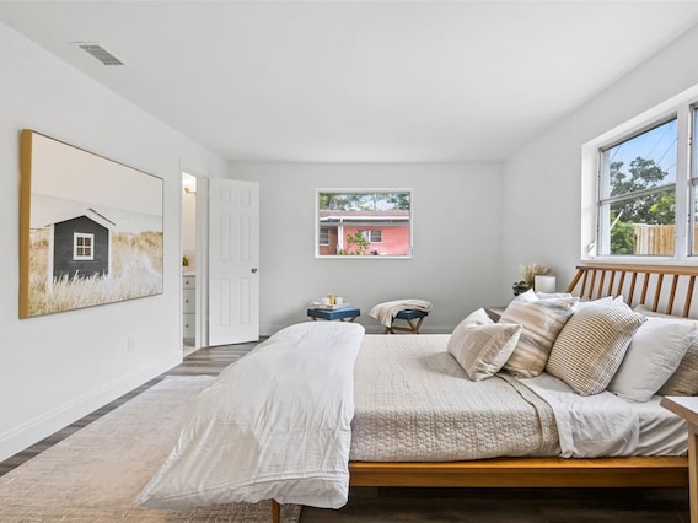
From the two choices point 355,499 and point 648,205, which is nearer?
point 355,499

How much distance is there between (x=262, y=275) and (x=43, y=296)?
304 centimetres

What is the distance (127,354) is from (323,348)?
6.95 feet

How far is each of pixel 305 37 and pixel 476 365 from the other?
6.96ft

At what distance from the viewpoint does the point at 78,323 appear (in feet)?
9.06

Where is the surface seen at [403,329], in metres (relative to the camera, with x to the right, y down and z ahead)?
(0.73, 0.91, 4.93)

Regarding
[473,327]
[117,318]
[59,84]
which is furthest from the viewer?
[117,318]

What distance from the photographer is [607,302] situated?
7.10 ft

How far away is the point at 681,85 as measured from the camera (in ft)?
7.02

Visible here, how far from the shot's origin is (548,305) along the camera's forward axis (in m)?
2.12

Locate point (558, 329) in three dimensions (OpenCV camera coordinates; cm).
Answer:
(114, 37, 199)

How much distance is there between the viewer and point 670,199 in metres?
2.40

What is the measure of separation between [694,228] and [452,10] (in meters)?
1.95

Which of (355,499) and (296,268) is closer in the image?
(355,499)

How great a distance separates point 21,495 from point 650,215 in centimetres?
408

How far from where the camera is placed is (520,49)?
2.31 m

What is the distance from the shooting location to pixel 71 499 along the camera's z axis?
185 centimetres

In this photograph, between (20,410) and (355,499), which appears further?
(20,410)

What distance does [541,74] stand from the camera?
2.62 meters

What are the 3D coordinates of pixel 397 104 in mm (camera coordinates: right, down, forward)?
(423, -1351, 3214)

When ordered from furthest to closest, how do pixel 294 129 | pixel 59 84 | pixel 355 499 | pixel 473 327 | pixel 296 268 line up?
pixel 296 268 > pixel 294 129 > pixel 59 84 > pixel 473 327 > pixel 355 499

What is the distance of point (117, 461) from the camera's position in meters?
2.18

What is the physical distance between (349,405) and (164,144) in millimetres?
3461
